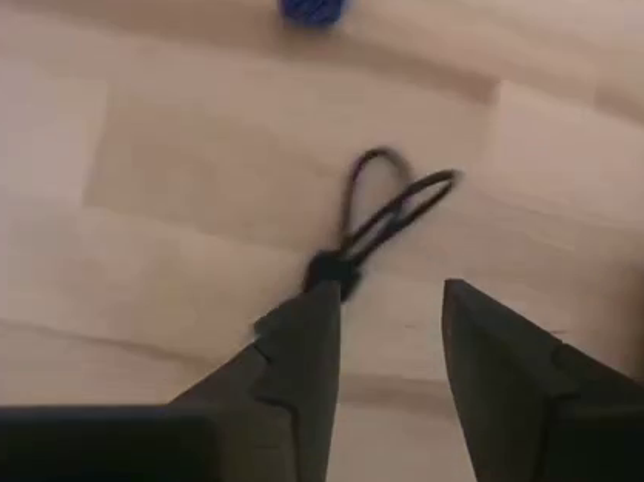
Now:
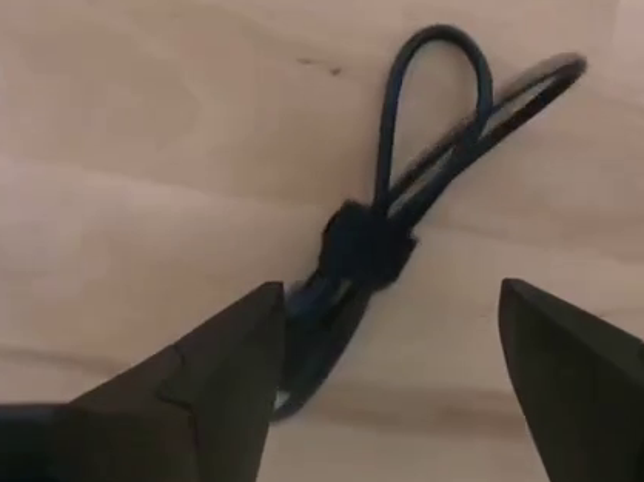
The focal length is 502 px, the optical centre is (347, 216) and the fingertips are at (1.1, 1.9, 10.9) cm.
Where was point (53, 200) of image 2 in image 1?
[138, 241]
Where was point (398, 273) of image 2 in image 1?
[349, 296]
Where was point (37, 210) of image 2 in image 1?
[128, 246]
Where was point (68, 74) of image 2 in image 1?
[155, 163]
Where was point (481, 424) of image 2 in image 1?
[408, 402]
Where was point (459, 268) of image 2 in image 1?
[389, 295]
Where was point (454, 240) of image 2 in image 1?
[385, 277]
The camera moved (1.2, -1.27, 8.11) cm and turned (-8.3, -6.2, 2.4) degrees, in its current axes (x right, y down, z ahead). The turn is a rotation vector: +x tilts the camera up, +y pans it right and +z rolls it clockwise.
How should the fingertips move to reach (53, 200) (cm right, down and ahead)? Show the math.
Same point in image 1: (138, 241)
Lens distortion: small
With the camera's turn undone = (138, 241) rotated by (8.3, 6.2, -2.4) degrees = (199, 176)
Disparity in x = 199 - 53 = 146 px
Pixels from centre = 199 - 347 = -148 px
Depth = (focal length * move right - pixels from centre * move ahead) / disparity = (502 * 1.2 - (-148) * 8.11) / 146 = (602.4 - (-1200.28)) / 146 = 1802.68 / 146 = 12.3 cm
Right of the camera = (x - centre x) * depth / focal length = (53 - 347) * 12.3 / 502 = -7.2 cm
Down from the camera = (y - centre y) * depth / focal length = (200 - 216) * 12.3 / 502 = -0.4 cm
Offset = (right, down, depth) - fingertips = (-7.2, -0.4, 12.3) - (1.1, 1.9, 10.9) = (-8.3, -2.3, 1.4) cm
Would the fingertips close on that exact spot? no
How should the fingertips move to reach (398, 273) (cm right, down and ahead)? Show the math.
Same point in image 1: (349, 296)
Lens distortion: small
With the camera's turn undone = (349, 296) rotated by (8.3, 6.2, -2.4) degrees = (405, 222)
Disparity in y = 222 - 273 = -51 px
Pixels from centre = 222 - 216 = 6 px
Depth = (focal length * move down - pixels from centre * move ahead) / disparity = (502 * (-1.27) - 6 * 8.11) / (-51) = (-637.54 - 48.66) / (-51) = -686.2 / (-51) = 13.5 cm
Right of the camera = (x - centre x) * depth / focal length = (398 - 347) * 13.5 / 502 = 1.4 cm
Down from the camera = (y - centre y) * depth / focal length = (273 - 216) * 13.5 / 502 = 1.5 cm
Offset = (right, down, depth) - fingertips = (1.4, 1.5, 13.5) - (1.1, 1.9, 10.9) = (0.3, -0.4, 2.6) cm
Would the fingertips close on that exact spot? no
